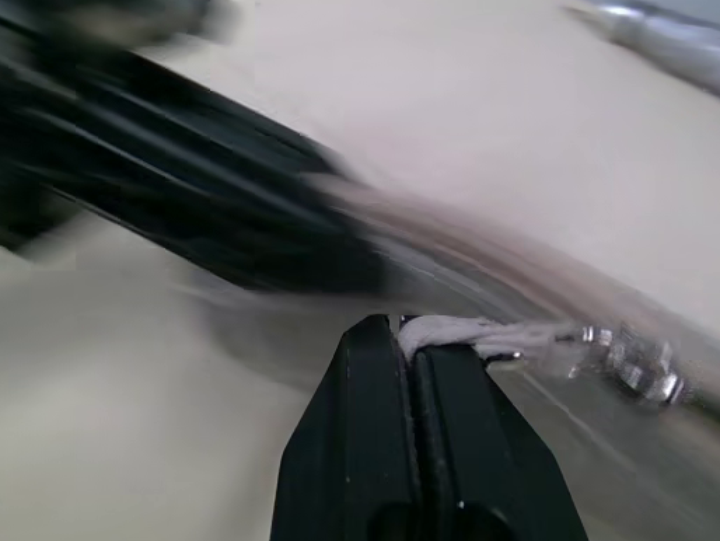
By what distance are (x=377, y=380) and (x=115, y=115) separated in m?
0.070

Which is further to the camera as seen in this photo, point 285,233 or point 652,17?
point 652,17

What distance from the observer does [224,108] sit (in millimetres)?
113

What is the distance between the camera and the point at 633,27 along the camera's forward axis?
0.524 meters

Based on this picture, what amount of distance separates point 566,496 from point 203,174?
79 mm

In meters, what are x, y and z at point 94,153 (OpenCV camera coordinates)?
(-0.048, -0.021, 0.099)

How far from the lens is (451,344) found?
0.270 ft

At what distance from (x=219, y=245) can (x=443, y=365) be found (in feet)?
0.176

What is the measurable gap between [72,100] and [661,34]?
0.556 meters

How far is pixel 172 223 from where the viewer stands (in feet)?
0.345

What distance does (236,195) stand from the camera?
103 mm

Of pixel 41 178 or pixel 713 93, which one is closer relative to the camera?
pixel 41 178

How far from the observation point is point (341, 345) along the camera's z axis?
8.0 centimetres

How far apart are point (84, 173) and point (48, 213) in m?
0.015

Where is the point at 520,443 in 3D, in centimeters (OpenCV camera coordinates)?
(1.9, 2.1, 6.6)

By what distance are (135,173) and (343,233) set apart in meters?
0.040

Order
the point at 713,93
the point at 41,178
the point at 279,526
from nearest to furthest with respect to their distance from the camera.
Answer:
the point at 279,526 < the point at 41,178 < the point at 713,93

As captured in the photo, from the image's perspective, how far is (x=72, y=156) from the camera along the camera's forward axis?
9.9 cm

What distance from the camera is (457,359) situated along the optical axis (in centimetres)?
7.6

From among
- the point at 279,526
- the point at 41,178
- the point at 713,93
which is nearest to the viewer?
the point at 279,526

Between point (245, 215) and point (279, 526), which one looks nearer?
point (279, 526)

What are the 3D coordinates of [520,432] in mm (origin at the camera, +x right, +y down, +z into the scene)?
(20, 20, 67)

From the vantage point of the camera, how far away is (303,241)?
10.6cm
